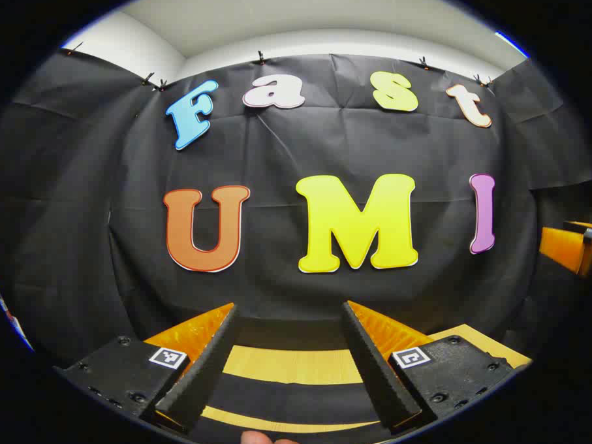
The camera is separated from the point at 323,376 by 37 centimetres.
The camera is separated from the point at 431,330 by 49 centimetres.
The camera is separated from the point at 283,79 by 58 centimetres.
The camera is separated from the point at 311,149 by 54 centimetres.
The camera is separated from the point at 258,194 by 55 centimetres.
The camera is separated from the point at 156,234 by 56 centimetres.
